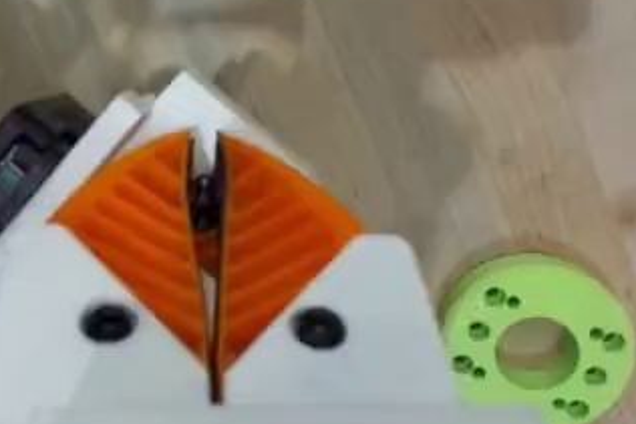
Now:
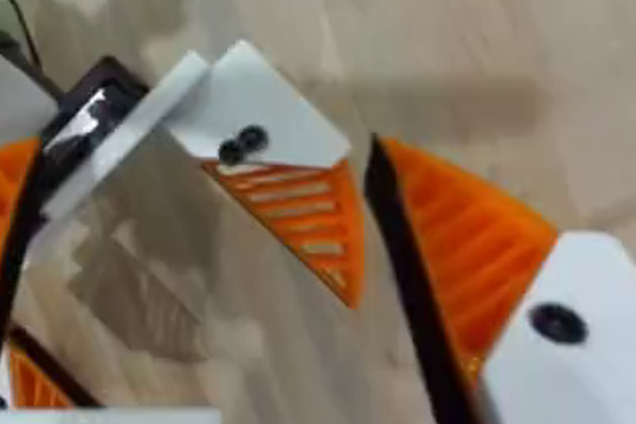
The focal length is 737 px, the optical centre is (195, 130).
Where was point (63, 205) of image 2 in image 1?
out of view
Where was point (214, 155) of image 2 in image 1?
hidden
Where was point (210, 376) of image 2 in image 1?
hidden
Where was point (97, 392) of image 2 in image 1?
hidden
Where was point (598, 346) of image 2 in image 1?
on the gripper
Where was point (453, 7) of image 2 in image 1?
out of view
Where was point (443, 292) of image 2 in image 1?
on the gripper
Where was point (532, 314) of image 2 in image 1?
on the gripper
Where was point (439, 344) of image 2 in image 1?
on the gripper
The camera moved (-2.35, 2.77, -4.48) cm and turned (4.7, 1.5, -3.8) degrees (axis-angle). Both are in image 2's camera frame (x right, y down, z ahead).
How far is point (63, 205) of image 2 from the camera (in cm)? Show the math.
In image 1: out of view, so can't triangulate
Depth ≈ 23.2 cm
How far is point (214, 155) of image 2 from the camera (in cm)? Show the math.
In image 1: hidden, so can't triangulate
Depth ≈ 24.3 cm
